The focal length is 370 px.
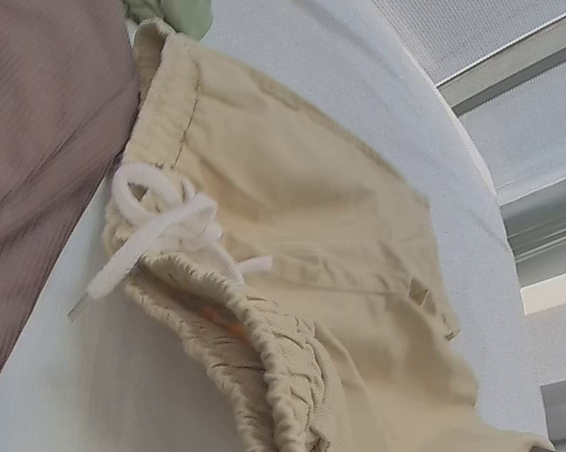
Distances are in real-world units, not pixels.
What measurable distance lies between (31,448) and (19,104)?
0.481 ft

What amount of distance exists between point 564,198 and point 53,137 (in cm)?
205.2

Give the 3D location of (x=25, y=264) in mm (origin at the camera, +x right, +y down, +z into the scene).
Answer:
(-111, 14, 140)

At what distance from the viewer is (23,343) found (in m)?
0.13

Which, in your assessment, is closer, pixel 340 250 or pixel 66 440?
pixel 66 440

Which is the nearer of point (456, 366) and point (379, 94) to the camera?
point (456, 366)

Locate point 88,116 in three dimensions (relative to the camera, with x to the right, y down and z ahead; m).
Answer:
(-0.096, -0.056, 0.170)

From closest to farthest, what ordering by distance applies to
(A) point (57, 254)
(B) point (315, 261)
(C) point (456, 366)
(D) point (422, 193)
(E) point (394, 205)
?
(A) point (57, 254)
(B) point (315, 261)
(C) point (456, 366)
(E) point (394, 205)
(D) point (422, 193)

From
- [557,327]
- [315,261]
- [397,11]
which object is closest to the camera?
[315,261]

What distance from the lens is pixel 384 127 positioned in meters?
0.58

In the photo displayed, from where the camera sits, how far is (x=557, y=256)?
183.0 cm

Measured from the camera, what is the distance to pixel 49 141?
149mm

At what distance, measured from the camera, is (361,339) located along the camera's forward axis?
0.824ft

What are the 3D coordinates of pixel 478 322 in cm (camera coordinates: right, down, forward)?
(34.8, 16.5, 60.2)

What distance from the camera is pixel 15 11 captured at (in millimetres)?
142

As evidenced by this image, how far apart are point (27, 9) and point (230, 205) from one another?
6.25 inches

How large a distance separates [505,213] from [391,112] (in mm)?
1424

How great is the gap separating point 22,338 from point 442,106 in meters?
1.36

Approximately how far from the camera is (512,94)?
1.34 meters

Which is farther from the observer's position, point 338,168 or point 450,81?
point 450,81

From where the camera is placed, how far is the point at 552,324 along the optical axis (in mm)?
1737

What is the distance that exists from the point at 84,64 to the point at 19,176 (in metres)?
0.07

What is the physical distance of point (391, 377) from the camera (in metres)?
0.28
